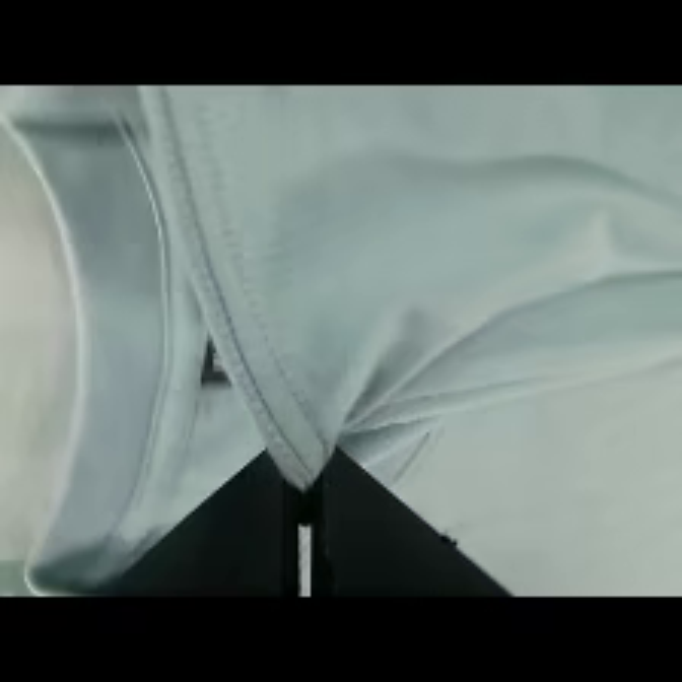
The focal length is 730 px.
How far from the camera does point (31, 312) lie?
180 millimetres

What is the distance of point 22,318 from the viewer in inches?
7.10

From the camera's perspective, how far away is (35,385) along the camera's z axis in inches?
7.44

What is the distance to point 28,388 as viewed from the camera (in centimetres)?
18.9

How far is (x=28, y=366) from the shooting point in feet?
0.61
